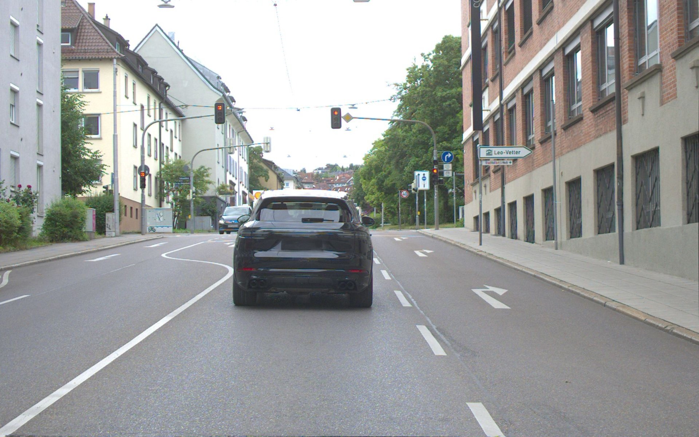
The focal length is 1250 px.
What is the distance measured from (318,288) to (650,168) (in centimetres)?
1206

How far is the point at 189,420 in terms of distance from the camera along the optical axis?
868cm

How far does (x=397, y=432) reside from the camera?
837 cm

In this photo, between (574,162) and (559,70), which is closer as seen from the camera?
(574,162)

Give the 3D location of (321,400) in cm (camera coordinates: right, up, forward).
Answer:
(-20, -142, 954)

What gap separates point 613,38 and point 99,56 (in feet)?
178

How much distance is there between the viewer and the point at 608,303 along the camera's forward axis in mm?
19684

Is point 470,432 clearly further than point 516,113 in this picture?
No

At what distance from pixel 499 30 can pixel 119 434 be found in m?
44.7

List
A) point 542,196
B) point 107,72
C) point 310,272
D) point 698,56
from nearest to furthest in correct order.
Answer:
1. point 310,272
2. point 698,56
3. point 542,196
4. point 107,72

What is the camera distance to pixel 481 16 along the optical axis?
58.9m

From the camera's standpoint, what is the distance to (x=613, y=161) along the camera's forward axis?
29.6 m

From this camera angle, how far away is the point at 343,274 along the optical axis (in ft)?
54.5

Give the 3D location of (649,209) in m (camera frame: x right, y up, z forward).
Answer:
(6.43, 0.09, 26.53)

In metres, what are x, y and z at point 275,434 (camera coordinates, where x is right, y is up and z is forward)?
(-0.47, -1.44, 8.21)

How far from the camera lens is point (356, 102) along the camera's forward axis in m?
61.5

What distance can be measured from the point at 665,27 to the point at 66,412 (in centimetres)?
2172

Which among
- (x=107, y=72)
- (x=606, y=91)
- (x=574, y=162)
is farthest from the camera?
(x=107, y=72)

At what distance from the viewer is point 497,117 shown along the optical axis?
5224 centimetres

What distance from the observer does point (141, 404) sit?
9.33 meters

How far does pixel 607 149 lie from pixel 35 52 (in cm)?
3032

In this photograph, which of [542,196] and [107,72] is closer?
[542,196]

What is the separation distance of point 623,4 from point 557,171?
30.5 feet
